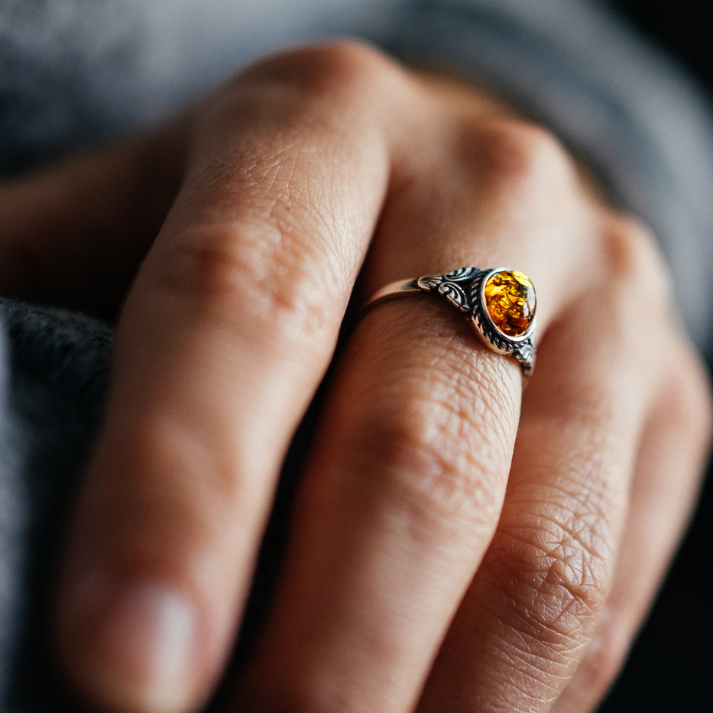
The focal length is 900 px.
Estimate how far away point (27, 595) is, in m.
0.07
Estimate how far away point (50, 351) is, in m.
0.09
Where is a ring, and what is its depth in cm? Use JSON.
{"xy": [482, 306], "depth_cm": 9.9}
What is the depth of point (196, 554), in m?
0.07
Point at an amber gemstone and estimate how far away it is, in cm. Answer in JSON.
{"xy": [510, 302], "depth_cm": 10.3}
